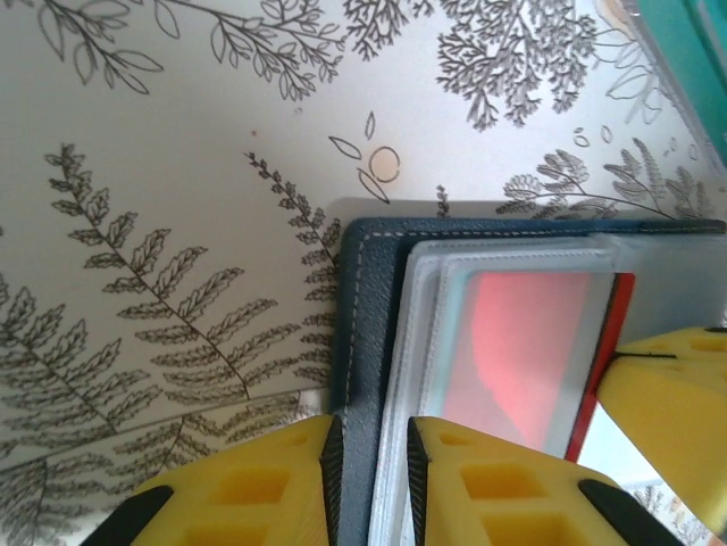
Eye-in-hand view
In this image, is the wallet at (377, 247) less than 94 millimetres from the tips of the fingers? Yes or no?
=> Yes
